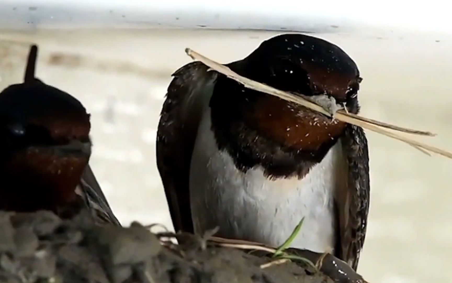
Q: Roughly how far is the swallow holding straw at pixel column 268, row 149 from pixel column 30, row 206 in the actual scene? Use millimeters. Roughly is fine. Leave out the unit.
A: 67
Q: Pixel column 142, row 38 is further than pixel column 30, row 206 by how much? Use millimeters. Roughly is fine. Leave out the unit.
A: 95
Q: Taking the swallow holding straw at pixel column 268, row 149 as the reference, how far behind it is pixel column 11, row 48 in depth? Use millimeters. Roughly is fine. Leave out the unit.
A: 70
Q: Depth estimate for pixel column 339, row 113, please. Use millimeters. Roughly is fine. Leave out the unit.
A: 278
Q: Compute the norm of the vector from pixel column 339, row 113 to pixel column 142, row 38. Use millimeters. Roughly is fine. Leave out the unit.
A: 103
